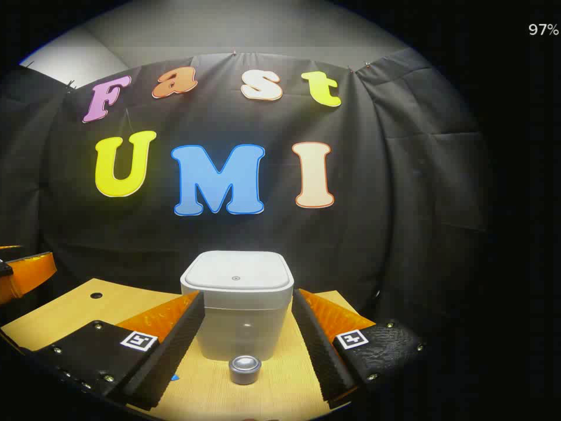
Give a pixel on the garbage bin, and its distance along the optical axis in centimeters.
Answer:
(236, 304), 26.9 centimeters
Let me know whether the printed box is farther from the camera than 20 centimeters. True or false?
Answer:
No printed box visible.
Seen from the camera, which is farther off, the surface at (123, 206) or the surface at (366, 161)?
Answer:
The surface at (366, 161).
